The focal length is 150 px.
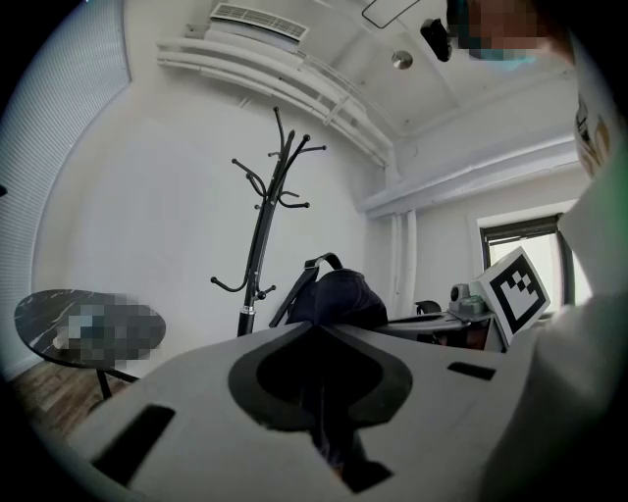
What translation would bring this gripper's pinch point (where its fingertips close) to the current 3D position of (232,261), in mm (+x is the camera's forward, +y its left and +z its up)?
(871, 600, -31)

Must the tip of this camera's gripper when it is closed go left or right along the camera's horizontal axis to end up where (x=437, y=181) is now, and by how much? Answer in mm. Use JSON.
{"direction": "right", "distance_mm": 1071}

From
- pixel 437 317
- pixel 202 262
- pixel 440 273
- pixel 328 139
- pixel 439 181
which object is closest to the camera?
pixel 437 317

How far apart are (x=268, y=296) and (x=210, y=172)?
1081 millimetres

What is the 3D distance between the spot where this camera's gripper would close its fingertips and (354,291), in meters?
0.033

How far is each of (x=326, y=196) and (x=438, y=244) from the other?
49.22 inches

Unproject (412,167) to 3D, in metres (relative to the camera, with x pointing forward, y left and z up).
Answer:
(1.442, -1.168, 0.986)

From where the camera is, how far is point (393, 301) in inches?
52.91

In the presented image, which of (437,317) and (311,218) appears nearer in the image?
(437,317)

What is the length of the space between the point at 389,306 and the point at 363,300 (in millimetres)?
1535

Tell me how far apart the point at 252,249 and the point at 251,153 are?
114.3 centimetres

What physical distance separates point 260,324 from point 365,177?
212.2 centimetres

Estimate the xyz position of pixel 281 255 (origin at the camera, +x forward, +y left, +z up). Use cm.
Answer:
(117.8, 27.0, -4.7)

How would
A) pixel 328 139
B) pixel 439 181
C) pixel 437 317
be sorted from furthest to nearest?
pixel 328 139, pixel 439 181, pixel 437 317

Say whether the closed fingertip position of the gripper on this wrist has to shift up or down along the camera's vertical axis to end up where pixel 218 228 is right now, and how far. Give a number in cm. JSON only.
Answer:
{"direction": "up", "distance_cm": 20.3}

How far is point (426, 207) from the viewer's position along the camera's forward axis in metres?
1.334

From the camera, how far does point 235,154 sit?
3.435 ft

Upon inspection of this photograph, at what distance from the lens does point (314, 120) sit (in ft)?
5.132

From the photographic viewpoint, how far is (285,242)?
1.206 meters

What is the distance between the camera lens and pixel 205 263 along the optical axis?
2.901 ft

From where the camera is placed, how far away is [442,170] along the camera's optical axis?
0.959m

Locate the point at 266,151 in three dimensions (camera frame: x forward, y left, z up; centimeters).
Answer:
(120.0, 44.9, 91.9)

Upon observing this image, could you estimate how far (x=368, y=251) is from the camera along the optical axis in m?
1.734

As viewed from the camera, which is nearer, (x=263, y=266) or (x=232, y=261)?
(x=232, y=261)

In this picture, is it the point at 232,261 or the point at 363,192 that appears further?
the point at 363,192

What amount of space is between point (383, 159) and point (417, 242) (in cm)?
122.5

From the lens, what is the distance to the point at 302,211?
1324mm
